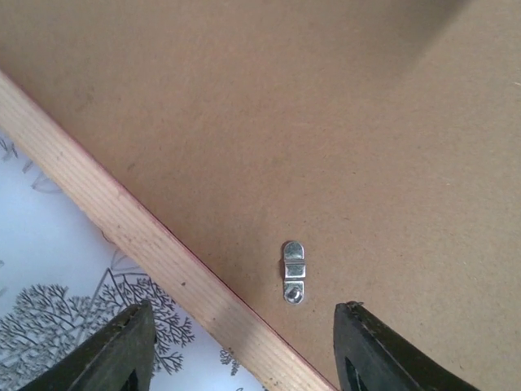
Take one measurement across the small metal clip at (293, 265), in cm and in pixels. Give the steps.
Physical size ≈ 2.4 cm
Opposite edges: (293, 241), (295, 304)
Size in pixels = √((295 − 293)² + (304 − 241)²) = 63 px
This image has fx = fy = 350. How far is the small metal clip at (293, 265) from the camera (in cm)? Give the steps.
Depth = focal length × physical size ÷ size in pixels = 350 × 2.4 ÷ 63 = 13.3 cm
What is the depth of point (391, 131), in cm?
14.4
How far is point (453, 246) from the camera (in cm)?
14.0
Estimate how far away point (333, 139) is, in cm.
14.2
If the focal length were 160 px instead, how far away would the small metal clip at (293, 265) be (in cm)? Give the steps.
Depth = focal length × physical size ÷ size in pixels = 160 × 2.4 ÷ 63 = 6.1 cm
